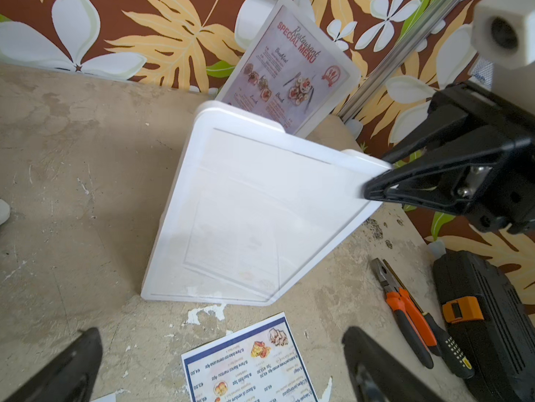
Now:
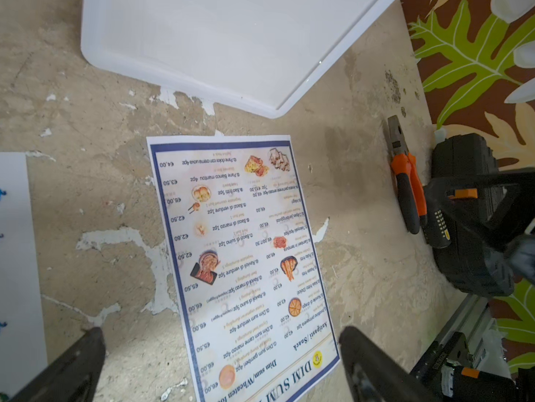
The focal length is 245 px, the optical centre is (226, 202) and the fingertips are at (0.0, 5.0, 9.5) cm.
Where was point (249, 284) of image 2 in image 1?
out of view
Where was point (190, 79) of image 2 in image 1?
[208, 297]
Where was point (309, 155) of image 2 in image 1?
[303, 323]
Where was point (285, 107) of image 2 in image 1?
[279, 293]
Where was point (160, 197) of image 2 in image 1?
[192, 400]
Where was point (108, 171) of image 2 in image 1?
[159, 390]
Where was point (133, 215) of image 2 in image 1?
out of view
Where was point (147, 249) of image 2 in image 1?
out of view
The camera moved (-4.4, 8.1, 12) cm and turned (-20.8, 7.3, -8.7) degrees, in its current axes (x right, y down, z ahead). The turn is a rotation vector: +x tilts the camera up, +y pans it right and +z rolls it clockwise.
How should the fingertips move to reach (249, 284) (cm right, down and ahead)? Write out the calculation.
Match in image 1: out of view, so can't triangulate
Depth ≈ 19.4 cm
Right of the camera ≈ 1.8 cm
Down from the camera ≈ 6.0 cm
Offset = (right, down, depth) - fingertips = (1.8, 6.0, 19.4) - (0.0, 5.0, 9.5) = (1.8, 1.0, 9.9) cm
Would the fingertips close on that exact spot? no
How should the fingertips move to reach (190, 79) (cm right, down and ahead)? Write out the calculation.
Match in image 1: (208, 297)
Lens distortion: small, but non-square pixels can throw off triangulation
Depth ≈ 17.9 cm
Right of the camera ≈ -2.6 cm
Down from the camera ≈ -8.4 cm
Offset = (right, down, depth) - fingertips = (-2.6, -8.4, 17.9) - (0.0, 5.0, 9.5) = (-2.6, -13.4, 8.4) cm
Would the fingertips close on that exact spot? no
